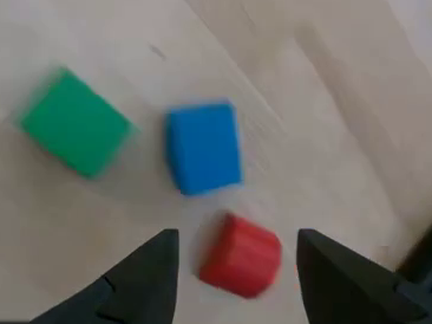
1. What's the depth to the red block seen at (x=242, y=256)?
0.184 m
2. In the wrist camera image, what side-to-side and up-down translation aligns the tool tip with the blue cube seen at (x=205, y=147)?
0.009 m to the left; 0.008 m up
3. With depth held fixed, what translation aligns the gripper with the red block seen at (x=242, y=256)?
0.009 m to the right; 0.044 m down
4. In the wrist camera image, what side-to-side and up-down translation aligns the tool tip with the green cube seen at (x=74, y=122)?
0.061 m to the left; 0.023 m up
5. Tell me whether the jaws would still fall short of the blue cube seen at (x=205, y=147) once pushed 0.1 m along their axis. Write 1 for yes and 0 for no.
0
